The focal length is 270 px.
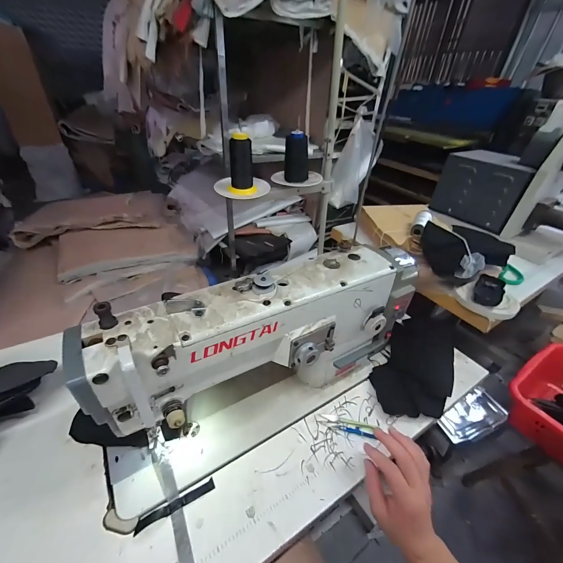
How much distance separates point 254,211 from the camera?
1.515m

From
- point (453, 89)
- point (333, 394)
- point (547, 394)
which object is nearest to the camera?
point (333, 394)

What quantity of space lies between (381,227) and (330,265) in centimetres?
45.7

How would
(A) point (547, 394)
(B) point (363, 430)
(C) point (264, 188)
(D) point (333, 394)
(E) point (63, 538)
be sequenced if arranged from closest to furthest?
(E) point (63, 538)
(B) point (363, 430)
(D) point (333, 394)
(C) point (264, 188)
(A) point (547, 394)

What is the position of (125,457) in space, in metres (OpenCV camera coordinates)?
(-0.228, 0.259, 0.391)

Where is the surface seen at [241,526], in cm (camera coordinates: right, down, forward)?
(-5.1, 31.3, 33.9)

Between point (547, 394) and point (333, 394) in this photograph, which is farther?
point (547, 394)

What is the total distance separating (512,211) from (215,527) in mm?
1043

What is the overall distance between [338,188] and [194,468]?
148.1 cm

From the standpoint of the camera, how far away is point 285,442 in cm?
42.5

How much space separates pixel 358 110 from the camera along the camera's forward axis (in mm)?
1449

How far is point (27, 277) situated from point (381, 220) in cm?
190.0

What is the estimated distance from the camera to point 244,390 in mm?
488

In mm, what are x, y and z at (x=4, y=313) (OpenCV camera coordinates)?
(-1515, 181, 1481)

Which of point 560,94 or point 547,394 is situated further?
point 560,94

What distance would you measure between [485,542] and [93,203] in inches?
94.70

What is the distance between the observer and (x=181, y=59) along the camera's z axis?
1.207 meters

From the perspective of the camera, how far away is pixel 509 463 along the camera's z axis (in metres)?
0.981

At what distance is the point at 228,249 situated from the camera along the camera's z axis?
1517 mm

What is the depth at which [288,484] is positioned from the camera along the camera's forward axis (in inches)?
14.91

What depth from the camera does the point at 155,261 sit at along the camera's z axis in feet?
5.204

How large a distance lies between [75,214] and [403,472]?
1979 millimetres

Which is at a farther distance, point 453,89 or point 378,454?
point 453,89
